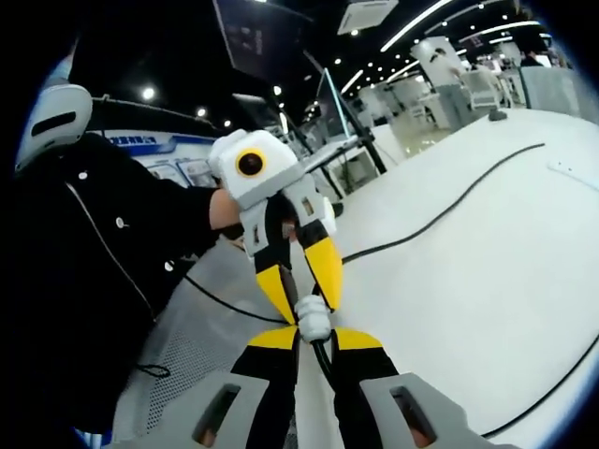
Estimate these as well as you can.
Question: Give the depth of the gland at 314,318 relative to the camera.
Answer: Close to 10.9cm.

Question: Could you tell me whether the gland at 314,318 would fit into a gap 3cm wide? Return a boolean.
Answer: True

